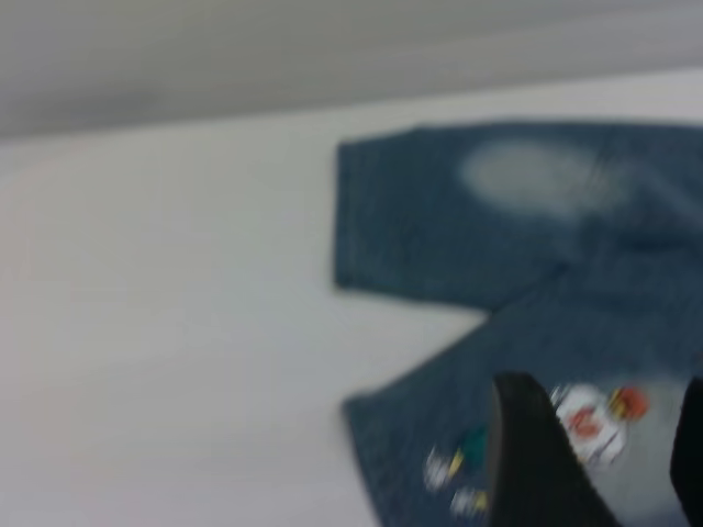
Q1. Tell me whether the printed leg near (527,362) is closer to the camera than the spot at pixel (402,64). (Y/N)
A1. Y

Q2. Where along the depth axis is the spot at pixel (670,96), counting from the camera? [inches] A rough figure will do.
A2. 28 inches

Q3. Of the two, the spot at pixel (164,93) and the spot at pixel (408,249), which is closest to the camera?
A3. The spot at pixel (408,249)

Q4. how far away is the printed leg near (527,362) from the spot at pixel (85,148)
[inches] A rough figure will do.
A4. 19 inches

